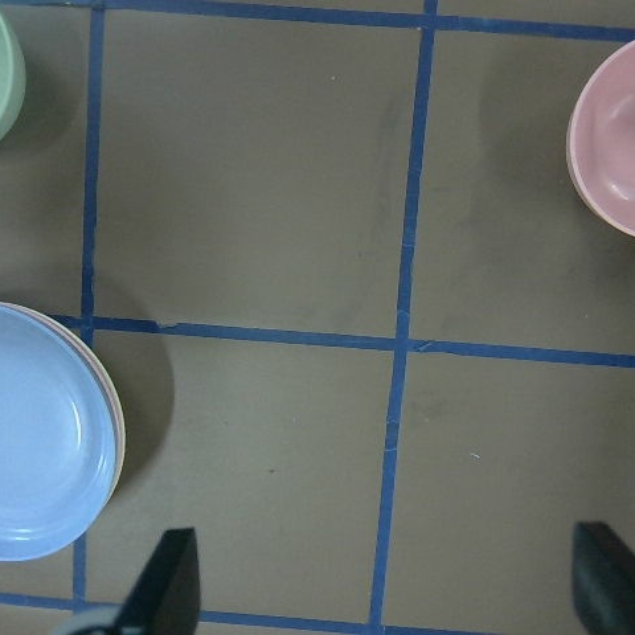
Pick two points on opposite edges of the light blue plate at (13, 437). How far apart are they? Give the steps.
Actual size: about 19.9 cm
Edges: (13, 310), (13, 560)
Size in pixels = 560 - 310 = 250 px
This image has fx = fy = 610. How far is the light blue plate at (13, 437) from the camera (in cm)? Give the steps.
Depth = focal length * actual size / size in pixels = 610 * 19.9 / 250 = 48.6 cm
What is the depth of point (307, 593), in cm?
50.3
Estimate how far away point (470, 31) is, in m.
0.45
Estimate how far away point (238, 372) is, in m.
0.48
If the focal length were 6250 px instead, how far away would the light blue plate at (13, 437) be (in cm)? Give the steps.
Depth = focal length * actual size / size in pixels = 6250 * 19.9 / 250 = 497.5 cm
